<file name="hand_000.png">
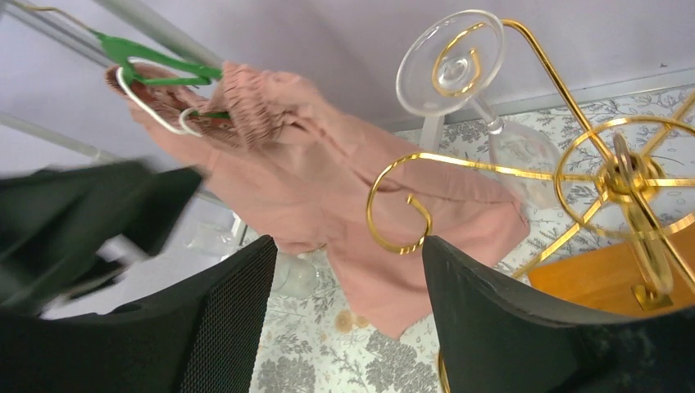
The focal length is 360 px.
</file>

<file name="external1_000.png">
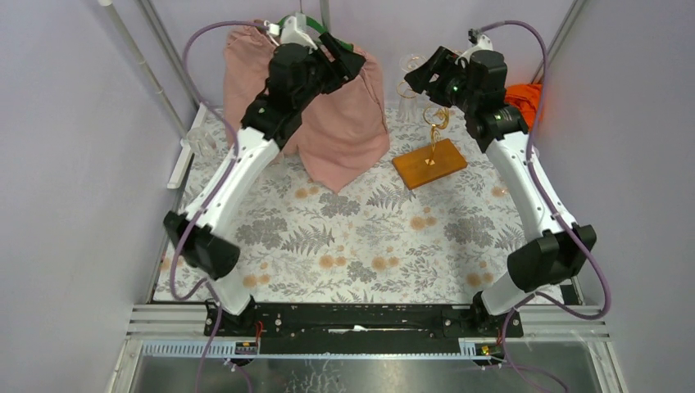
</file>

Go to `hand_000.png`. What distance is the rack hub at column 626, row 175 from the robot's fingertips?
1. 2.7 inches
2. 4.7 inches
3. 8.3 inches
2
